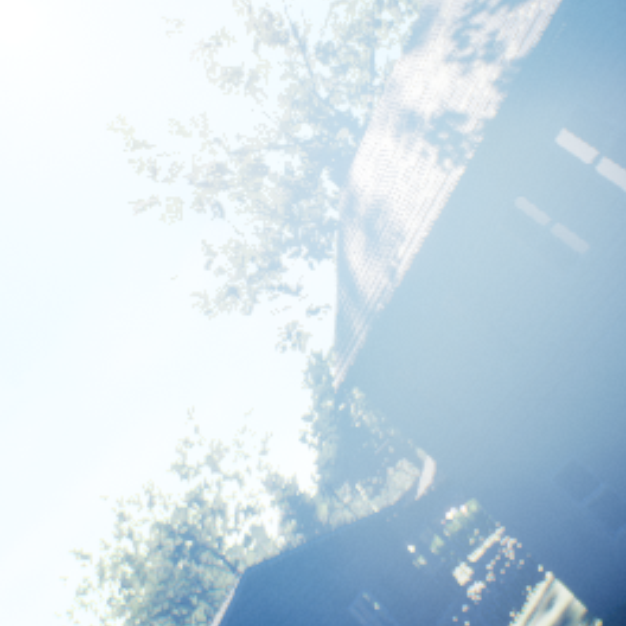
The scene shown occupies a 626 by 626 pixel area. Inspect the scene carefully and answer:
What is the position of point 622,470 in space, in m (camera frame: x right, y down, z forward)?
(5.54, 2.62, 14.50)

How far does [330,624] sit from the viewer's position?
27384mm

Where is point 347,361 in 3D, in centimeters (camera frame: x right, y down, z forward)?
(79, 91, 1804)

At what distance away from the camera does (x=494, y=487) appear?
55.6 ft

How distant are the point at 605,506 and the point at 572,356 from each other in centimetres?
588

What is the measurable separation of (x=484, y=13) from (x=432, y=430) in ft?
29.3

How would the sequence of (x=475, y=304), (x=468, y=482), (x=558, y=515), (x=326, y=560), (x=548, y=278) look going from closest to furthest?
(x=548, y=278) < (x=475, y=304) < (x=558, y=515) < (x=468, y=482) < (x=326, y=560)

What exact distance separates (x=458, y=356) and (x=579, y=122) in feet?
18.3

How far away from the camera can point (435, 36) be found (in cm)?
1633

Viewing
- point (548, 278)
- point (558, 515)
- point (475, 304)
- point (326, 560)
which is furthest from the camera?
point (326, 560)

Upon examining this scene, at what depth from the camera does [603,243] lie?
12.4 m

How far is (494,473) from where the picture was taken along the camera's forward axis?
16.7m

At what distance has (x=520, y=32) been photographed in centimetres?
1169

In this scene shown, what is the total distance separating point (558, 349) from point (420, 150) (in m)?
4.84

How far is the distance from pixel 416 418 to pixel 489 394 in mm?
2292

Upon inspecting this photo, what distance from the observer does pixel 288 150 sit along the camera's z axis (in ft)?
109

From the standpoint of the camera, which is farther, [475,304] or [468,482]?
[468,482]

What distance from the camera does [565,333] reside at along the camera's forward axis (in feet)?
45.2

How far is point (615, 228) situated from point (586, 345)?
2375 millimetres

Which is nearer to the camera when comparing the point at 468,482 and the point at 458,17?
the point at 458,17

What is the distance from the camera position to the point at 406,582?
95.3 feet

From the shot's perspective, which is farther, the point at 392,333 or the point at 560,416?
the point at 392,333

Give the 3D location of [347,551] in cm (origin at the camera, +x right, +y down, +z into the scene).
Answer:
(120, 801, 2901)
